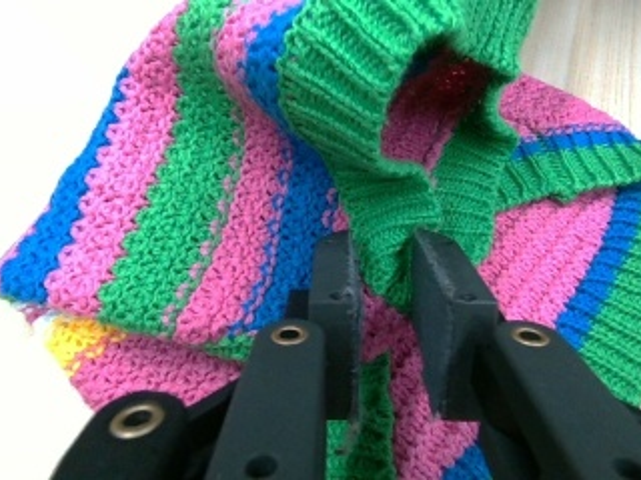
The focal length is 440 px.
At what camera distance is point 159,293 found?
3.61 inches

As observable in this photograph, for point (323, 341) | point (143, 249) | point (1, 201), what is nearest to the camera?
point (323, 341)

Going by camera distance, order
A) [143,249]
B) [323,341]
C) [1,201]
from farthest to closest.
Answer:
1. [1,201]
2. [143,249]
3. [323,341]

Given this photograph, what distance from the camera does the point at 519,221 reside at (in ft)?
0.380

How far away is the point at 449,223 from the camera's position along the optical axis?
0.109 metres

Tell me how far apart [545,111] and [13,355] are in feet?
0.569

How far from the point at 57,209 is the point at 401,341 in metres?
0.080

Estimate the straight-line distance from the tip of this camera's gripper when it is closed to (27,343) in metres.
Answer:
0.096

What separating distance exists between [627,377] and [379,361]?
0.172ft

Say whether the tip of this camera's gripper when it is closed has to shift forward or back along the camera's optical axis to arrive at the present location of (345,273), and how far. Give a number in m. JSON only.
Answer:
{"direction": "back", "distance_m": 0.033}

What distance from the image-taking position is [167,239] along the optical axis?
3.76 inches

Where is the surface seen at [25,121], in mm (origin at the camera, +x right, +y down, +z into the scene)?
(-109, -44, 166)

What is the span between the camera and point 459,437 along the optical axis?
85 mm

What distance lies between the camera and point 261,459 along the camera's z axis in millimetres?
46

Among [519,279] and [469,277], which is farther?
[519,279]

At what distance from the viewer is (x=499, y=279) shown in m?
0.103

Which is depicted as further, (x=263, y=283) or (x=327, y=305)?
(x=263, y=283)

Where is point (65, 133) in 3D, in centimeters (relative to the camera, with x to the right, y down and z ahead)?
(-9.2, -3.9, 16.2)

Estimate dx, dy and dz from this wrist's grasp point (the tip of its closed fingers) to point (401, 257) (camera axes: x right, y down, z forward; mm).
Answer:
(3, -4, -14)

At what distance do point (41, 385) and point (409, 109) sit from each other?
0.119m

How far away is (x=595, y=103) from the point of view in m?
0.152

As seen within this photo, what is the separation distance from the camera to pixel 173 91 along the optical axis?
98 mm

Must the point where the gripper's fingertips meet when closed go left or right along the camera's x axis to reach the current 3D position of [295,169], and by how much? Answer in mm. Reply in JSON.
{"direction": "left", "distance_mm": 22}

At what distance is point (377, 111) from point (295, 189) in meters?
0.029

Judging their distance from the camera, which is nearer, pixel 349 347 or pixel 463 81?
pixel 349 347

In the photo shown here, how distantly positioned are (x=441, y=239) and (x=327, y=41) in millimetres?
46

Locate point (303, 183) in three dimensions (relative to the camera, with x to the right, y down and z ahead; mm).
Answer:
(-4, -13, 99)
